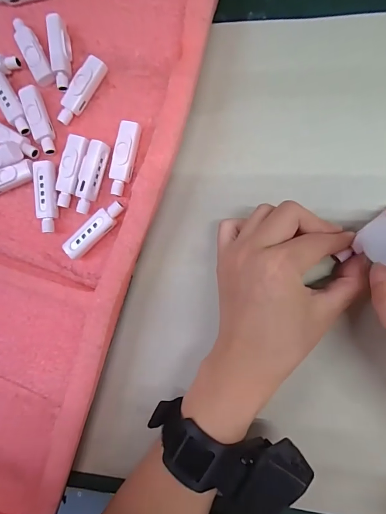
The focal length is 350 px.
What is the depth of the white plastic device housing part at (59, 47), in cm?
27.7
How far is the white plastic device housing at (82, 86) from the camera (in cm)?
27.6
